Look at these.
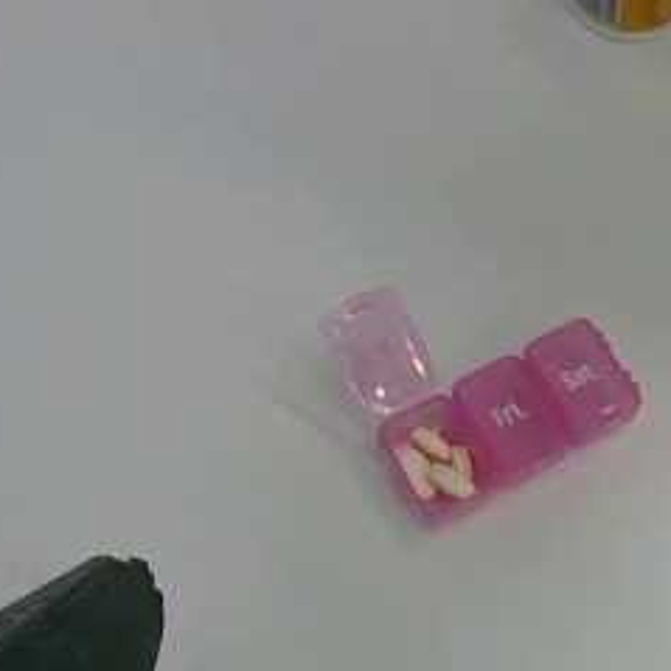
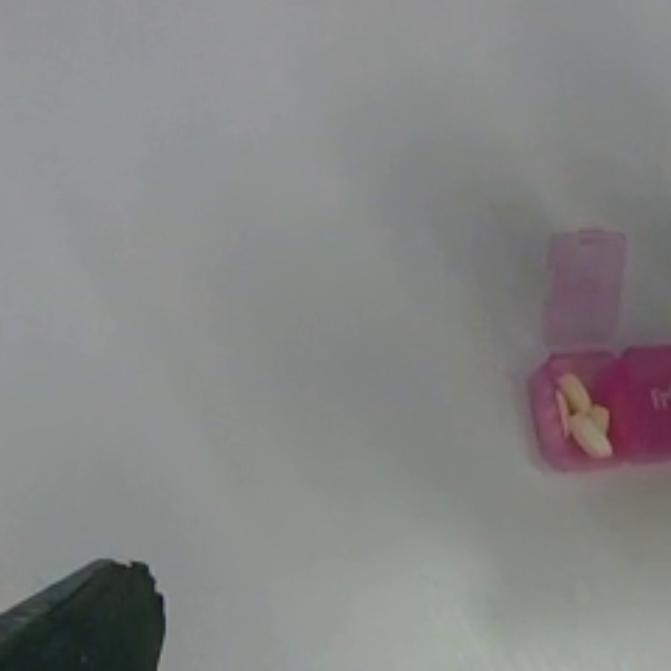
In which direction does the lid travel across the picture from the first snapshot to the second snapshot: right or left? right
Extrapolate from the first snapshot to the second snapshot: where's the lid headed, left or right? right
